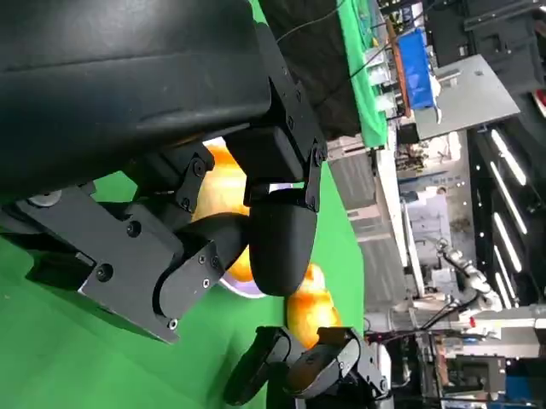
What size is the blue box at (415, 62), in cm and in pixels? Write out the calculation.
Actual size ~ 24.2 cm
Opposite edges: (410, 32), (423, 108)
Size in pixels = sqrt((423 - 410)**2 + (108 - 32)**2) = 77 px
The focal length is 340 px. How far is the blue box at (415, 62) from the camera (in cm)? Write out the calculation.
Distance = focal length * actual size / size in pixels = 340 * 24.2 / 77 = 106.9 cm
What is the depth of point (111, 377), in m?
0.164
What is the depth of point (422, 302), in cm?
269.9
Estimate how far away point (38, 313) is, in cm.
14.0
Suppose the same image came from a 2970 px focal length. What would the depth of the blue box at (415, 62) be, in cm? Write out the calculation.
Distance = focal length * actual size / size in pixels = 2970 * 24.2 / 77 = 933.4 cm
